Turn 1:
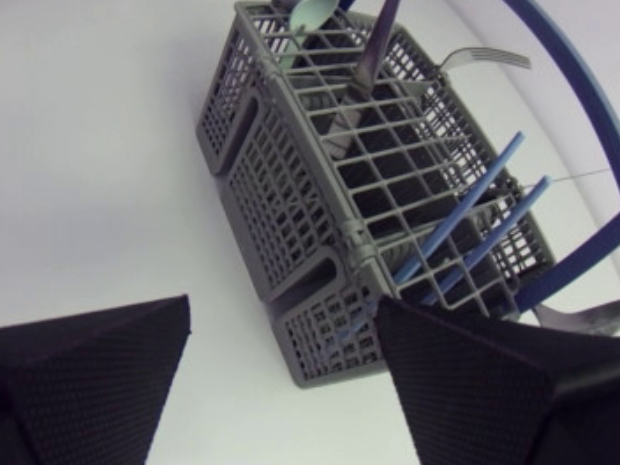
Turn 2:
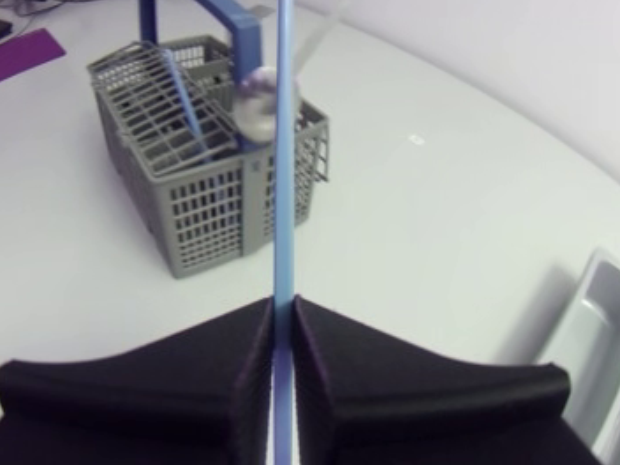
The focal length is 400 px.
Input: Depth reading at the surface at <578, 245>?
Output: around 0.419 meters
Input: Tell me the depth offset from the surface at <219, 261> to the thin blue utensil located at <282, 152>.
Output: around -0.230 meters
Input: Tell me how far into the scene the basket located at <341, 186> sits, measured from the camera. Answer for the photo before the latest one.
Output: around 0.175 meters
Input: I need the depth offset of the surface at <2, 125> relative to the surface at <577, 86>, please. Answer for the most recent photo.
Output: around -0.089 meters
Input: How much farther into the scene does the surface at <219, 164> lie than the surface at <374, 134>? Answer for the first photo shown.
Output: around 0.064 meters
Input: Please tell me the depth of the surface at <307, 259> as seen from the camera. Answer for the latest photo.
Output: around 0.365 meters
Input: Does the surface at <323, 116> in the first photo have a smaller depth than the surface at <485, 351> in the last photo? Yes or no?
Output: yes
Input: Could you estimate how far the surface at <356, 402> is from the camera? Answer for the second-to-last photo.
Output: around 0.257 meters
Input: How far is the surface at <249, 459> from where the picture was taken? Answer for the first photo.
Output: around 0.211 meters
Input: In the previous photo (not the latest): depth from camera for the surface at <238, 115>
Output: around 0.235 meters
